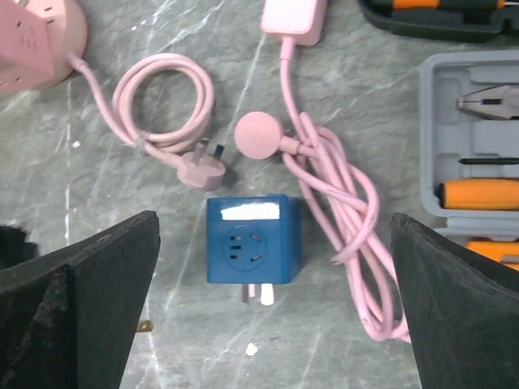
Give me the side offset to the pink power strip at pixel (x=22, y=69), measured from the fingertips. Report lengths in centimetres.
=> 21.1 cm to the left
What's the along-axis gap between the gripper tips and the pink power strip at pixel (x=22, y=69)? Report lengths in centimetres.
=> around 18.2 cm
